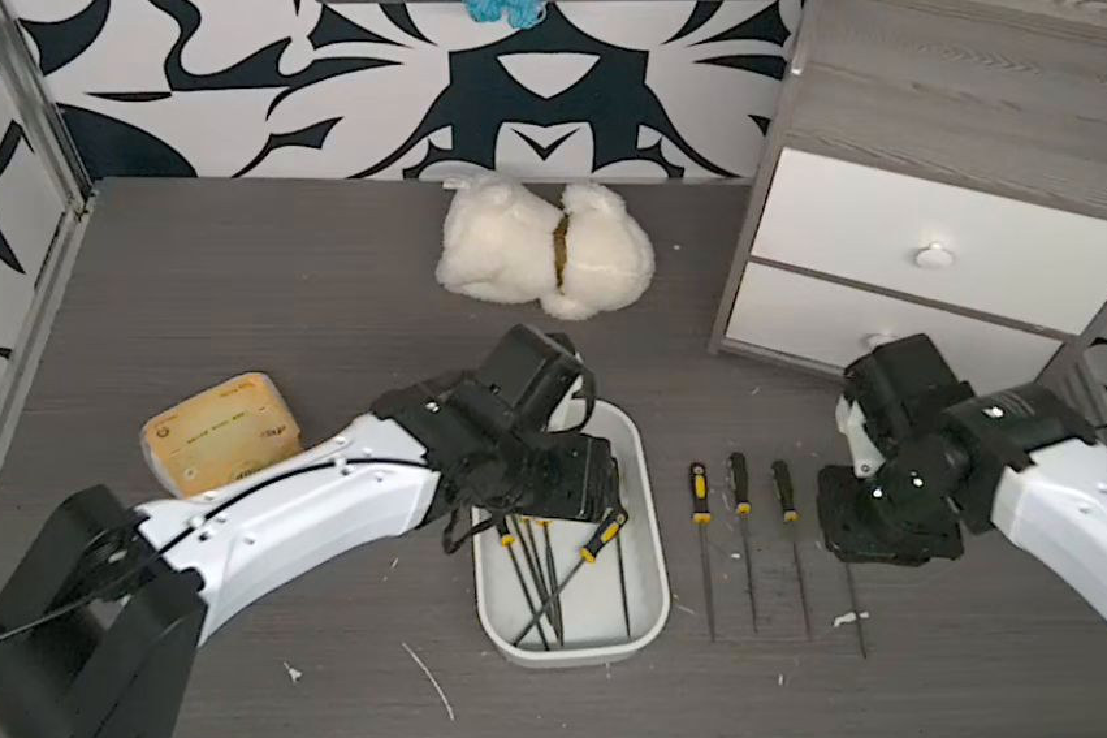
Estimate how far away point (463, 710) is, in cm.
83.7
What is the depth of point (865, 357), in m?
0.69
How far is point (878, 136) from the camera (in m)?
0.82
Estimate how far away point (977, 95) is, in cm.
86.0
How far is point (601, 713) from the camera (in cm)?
83.7
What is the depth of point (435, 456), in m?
0.60
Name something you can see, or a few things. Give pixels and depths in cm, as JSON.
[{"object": "white plush toy", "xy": [582, 255], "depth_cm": 105.0}]
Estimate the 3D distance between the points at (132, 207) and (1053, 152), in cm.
100.0
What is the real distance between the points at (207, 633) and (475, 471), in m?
0.21
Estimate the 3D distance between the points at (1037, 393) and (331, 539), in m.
0.43
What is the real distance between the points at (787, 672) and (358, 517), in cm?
49.6
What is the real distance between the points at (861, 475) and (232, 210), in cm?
83.2
